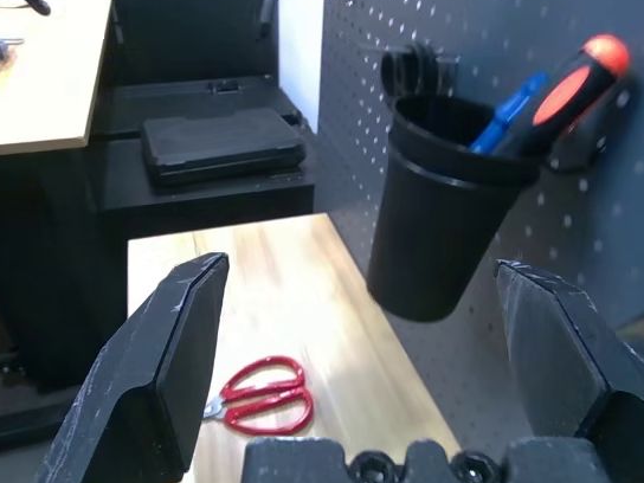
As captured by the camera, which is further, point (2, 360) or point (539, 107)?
point (2, 360)

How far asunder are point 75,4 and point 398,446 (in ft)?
4.868

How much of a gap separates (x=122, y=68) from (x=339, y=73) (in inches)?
44.27

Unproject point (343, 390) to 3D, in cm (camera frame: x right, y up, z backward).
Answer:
(2.3, -15.4, -48.1)

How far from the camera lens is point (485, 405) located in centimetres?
38.7

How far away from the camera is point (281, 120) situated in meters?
1.162

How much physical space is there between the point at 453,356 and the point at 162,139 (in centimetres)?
85.0

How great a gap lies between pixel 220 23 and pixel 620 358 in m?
1.642

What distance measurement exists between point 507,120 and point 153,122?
3.349ft

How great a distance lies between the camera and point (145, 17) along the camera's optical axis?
55.94 inches

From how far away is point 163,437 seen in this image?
85 millimetres

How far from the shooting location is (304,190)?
41.54 inches

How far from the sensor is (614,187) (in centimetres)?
24.0

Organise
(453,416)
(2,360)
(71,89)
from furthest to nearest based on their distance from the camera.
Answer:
(2,360)
(71,89)
(453,416)

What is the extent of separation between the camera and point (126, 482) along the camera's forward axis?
7.6cm

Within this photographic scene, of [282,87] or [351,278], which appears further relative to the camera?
[282,87]

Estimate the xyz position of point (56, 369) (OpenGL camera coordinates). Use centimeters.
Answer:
(-62.6, -30.3, -109.2)

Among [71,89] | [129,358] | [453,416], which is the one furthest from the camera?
[71,89]

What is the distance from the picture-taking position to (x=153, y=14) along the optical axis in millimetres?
1426

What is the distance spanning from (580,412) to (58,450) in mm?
86

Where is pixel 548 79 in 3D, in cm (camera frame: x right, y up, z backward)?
(11.0, 7.9, -22.6)

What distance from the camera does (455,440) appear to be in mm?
443

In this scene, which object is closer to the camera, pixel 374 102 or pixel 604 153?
pixel 604 153
